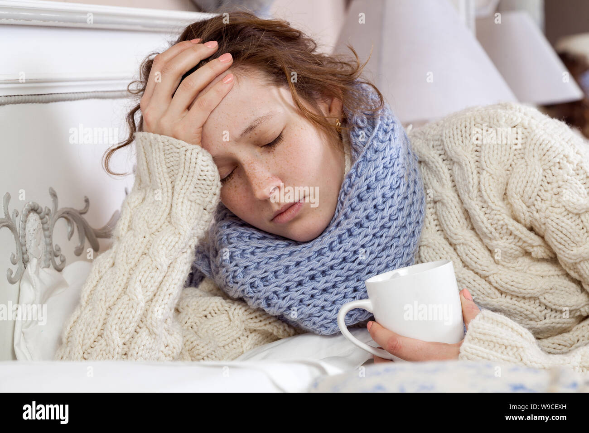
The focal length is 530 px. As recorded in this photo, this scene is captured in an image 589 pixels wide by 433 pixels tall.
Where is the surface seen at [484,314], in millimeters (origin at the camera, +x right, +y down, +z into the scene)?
(228, 118, 635)

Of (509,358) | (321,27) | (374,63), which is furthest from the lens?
(321,27)

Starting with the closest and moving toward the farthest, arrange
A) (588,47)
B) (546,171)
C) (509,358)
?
1. (509,358)
2. (546,171)
3. (588,47)

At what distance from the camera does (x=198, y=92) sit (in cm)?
84

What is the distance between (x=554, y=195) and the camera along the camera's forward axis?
0.74 metres

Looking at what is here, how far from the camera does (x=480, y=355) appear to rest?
590mm

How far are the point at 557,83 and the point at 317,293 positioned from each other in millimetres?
1778

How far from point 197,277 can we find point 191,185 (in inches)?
10.2

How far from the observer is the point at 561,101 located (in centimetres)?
266

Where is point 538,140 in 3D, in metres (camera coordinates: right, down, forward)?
(0.36, -0.11, 0.77)

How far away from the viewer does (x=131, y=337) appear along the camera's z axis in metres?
0.76

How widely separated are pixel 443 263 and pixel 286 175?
27 centimetres

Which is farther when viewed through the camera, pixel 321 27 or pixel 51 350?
pixel 321 27

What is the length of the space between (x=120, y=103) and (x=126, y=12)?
0.62 feet

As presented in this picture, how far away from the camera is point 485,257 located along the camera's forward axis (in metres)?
0.81

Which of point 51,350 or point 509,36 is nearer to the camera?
point 51,350

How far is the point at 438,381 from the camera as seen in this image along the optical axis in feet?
1.39

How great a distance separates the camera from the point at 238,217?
36.8 inches

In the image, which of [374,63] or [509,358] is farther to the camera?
[374,63]

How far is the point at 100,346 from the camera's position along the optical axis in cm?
75

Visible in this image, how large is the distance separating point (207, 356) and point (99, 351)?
6.4 inches

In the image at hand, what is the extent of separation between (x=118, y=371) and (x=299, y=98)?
0.52m

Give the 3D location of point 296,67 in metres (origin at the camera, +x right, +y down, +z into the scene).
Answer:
(0.00, -0.25, 0.89)
